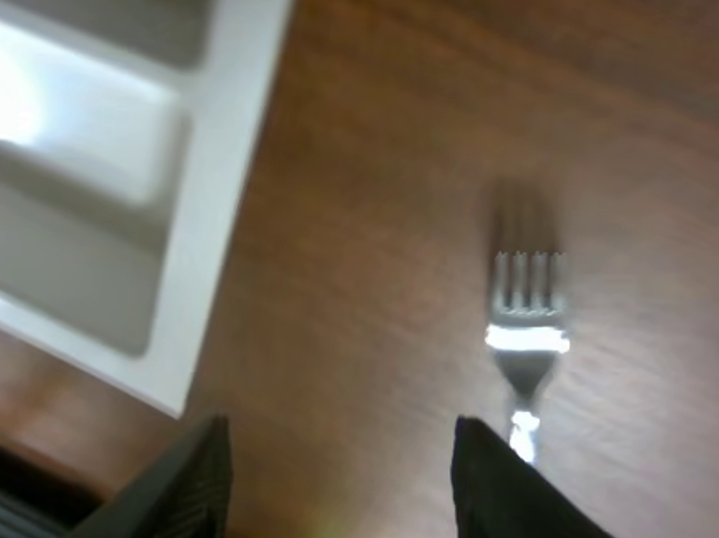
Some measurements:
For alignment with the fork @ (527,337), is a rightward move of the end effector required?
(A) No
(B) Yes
B
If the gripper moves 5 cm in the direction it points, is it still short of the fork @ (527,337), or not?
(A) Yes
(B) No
A
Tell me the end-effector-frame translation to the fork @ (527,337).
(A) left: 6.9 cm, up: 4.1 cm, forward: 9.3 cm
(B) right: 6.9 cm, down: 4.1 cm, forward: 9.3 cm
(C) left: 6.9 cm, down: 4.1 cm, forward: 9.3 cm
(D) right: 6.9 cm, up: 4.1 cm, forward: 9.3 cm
B
